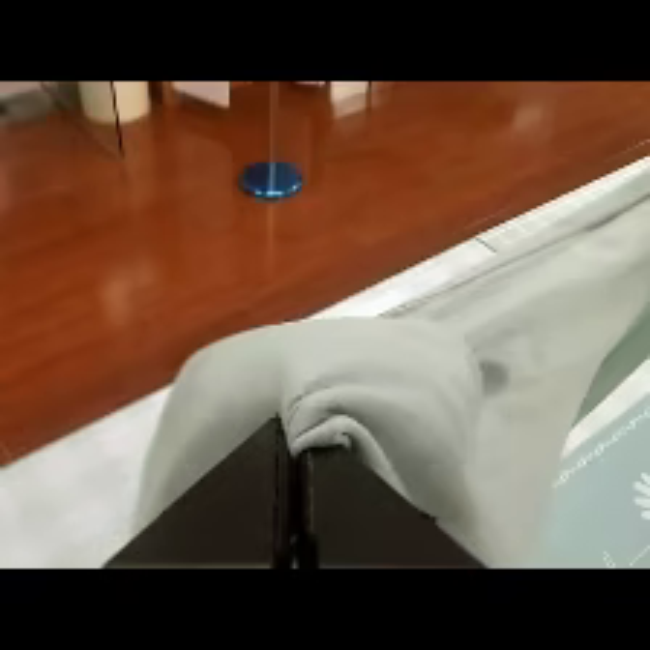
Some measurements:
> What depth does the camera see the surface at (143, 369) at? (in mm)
924 mm
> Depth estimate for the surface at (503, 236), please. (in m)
1.156 m
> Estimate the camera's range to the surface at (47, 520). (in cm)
75.5 cm
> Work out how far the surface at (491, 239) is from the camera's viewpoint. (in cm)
114.8 cm
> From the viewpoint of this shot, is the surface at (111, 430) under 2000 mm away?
Yes
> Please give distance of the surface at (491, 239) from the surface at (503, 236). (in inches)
0.9 in
